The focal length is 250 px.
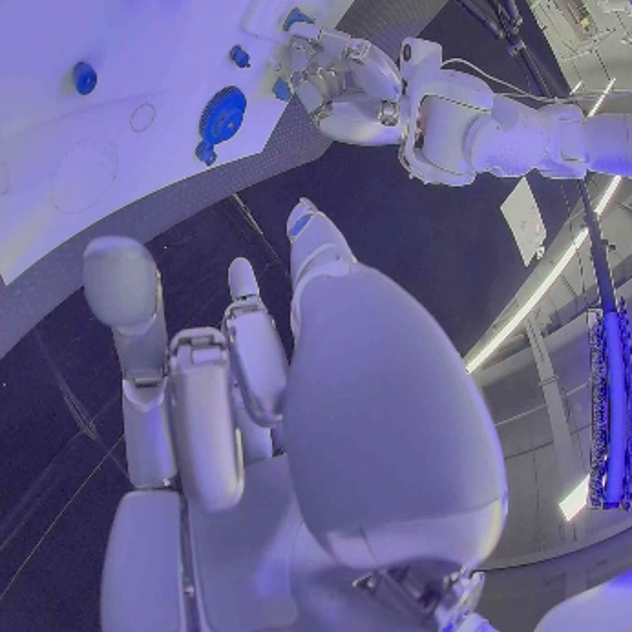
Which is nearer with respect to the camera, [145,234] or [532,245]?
[145,234]

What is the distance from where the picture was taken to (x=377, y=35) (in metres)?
0.349

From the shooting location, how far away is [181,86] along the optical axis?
0.541ft

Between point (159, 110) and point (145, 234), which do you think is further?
point (145, 234)

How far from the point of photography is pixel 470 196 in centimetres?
95.1

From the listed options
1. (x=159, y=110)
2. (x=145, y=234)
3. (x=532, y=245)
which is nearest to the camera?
(x=159, y=110)

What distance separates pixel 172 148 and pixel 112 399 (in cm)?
66.4

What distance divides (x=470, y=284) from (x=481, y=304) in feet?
0.358

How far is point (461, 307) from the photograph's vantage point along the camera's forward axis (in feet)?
3.559

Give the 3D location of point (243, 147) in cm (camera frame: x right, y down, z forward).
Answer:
(-11.4, -21.4, 34.5)

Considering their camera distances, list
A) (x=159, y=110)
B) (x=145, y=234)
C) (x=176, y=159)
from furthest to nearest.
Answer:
(x=145, y=234)
(x=176, y=159)
(x=159, y=110)

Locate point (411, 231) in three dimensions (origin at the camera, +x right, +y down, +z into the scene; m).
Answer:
(0.434, -0.306, 1.040)

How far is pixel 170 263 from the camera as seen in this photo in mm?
789

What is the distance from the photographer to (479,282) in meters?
1.039

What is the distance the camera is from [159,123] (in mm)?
175

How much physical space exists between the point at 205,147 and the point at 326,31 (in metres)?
0.170

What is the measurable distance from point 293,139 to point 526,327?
2678 millimetres

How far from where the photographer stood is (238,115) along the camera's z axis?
0.240m

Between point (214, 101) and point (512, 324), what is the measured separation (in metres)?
2.558

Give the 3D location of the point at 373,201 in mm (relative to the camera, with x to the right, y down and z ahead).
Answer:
(257, -407, 1036)

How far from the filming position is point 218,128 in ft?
0.756

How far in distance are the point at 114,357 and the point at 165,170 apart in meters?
0.612

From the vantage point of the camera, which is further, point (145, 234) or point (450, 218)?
point (450, 218)
